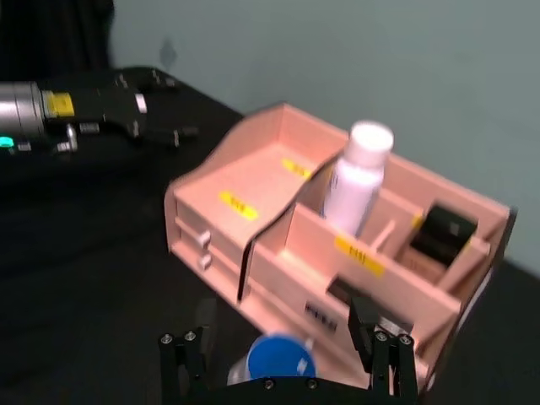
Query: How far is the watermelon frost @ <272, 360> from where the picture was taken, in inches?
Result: Looks like 9.8 inches.
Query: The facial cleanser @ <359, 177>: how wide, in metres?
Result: roughly 0.039 metres
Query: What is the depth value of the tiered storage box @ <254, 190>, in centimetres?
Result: Roughly 36.1 centimetres from the viewpoint.
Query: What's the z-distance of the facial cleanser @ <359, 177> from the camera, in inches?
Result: It's 10.6 inches away.
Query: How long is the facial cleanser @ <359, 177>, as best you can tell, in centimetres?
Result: Roughly 9.7 centimetres.
